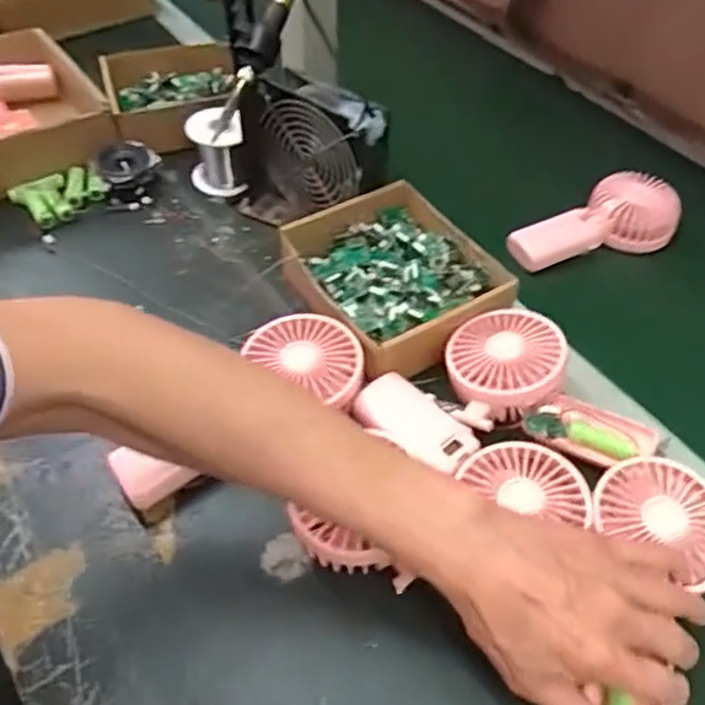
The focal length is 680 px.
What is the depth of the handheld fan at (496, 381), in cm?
52.0
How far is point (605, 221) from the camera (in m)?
0.671
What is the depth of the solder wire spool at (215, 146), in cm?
68.8
